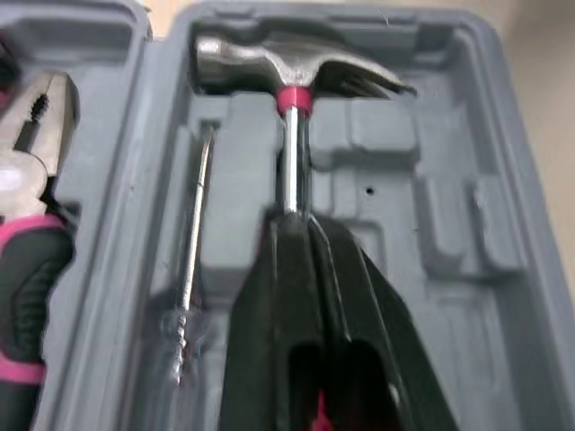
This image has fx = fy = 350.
- Report the depth value at the spot at pixel 249,168. Reply in plain English.
- Approximately 104 mm.
- Between the spot at pixel 494,170 and the hammer at 297,76, what's the distance? Reply in plain English.
- ~68 mm
- If I'm looking through this camera, how far away is the hammer at 297,76? Reply in plain English.
- Its depth is about 113 mm.
